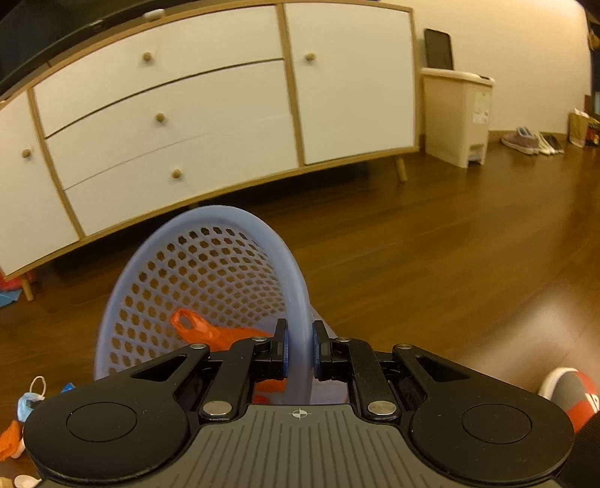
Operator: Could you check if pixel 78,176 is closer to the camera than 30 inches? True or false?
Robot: True
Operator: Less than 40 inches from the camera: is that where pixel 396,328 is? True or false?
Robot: True
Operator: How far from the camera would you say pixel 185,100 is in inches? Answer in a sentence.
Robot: Pixel 185,100 sits about 19.7 inches away.
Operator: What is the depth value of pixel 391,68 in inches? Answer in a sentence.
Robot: The camera is 23.4 inches from pixel 391,68.
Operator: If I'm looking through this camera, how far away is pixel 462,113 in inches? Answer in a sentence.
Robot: Pixel 462,113 sits about 31.5 inches away.
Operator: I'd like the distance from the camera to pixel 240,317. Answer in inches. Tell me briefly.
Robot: 9.9 inches, roughly.
